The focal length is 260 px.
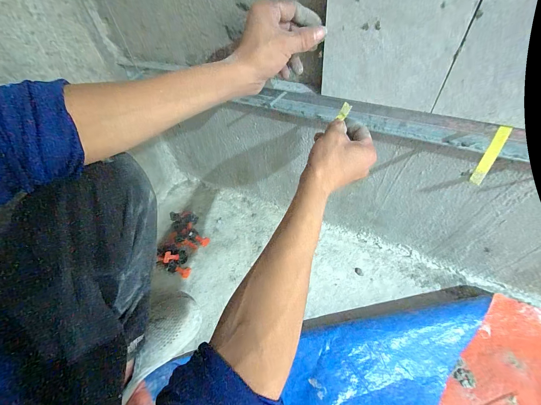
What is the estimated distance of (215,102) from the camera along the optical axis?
0.306m

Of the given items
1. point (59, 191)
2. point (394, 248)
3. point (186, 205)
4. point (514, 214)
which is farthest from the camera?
point (186, 205)

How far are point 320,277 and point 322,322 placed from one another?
0.325 ft

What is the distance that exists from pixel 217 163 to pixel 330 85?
400mm

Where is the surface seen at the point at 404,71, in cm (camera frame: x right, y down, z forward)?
(16.4, -16.1, 31.5)

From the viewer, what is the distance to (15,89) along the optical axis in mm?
237

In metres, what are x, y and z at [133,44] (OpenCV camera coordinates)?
(-0.276, -0.319, 0.520)

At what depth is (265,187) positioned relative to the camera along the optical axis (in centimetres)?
67.4

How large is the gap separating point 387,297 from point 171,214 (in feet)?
1.961

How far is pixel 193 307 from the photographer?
555 millimetres

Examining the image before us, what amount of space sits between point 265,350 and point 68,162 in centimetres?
27.0

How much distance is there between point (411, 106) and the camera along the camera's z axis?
0.339m

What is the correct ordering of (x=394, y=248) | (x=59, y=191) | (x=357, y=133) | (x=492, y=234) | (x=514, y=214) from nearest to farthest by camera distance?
(x=59, y=191) < (x=357, y=133) < (x=514, y=214) < (x=492, y=234) < (x=394, y=248)

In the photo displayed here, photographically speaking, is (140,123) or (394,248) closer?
(140,123)

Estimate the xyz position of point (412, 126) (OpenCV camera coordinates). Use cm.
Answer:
(20.9, -11.2, 37.8)

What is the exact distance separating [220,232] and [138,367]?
13.47 inches

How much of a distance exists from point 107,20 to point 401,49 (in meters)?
0.559

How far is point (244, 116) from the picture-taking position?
1.741 feet

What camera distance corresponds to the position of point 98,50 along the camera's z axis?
0.507 metres

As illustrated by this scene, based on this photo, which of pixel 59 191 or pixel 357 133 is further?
pixel 357 133

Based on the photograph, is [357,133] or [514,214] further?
[514,214]

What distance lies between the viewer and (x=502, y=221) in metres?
0.431

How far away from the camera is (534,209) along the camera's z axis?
389 millimetres
